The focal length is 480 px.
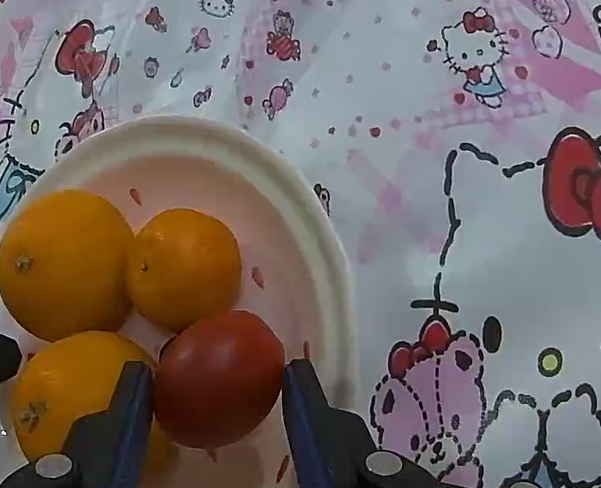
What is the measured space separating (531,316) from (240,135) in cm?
11.1

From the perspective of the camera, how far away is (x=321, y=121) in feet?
0.56

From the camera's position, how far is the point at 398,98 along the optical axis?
159 mm

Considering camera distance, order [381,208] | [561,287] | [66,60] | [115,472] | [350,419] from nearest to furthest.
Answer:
1. [115,472]
2. [350,419]
3. [561,287]
4. [381,208]
5. [66,60]

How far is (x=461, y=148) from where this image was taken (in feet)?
0.47

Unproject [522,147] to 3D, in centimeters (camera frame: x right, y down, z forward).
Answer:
(6.8, -2.9, 13.4)

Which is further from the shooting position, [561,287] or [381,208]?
[381,208]

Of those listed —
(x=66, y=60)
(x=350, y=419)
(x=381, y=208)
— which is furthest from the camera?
(x=66, y=60)

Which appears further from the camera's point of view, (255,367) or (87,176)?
(87,176)

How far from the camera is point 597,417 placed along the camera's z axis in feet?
0.34

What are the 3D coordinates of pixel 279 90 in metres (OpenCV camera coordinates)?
(-0.007, -0.060, 0.182)

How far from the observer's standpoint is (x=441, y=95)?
0.15 metres

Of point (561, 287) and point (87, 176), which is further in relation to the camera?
point (87, 176)

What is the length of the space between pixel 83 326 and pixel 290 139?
10.5cm

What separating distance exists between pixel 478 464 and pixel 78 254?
0.486 feet

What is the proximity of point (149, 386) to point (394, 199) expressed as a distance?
0.09 meters

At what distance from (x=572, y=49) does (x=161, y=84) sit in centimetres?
17.6

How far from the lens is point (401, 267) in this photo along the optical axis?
0.15m

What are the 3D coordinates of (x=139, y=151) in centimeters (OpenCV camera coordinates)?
(-6.6, -3.9, 18.9)

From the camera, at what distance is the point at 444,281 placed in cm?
13.8

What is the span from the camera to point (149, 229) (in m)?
0.17

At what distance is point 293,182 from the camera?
154 millimetres

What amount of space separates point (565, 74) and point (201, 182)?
13.6cm
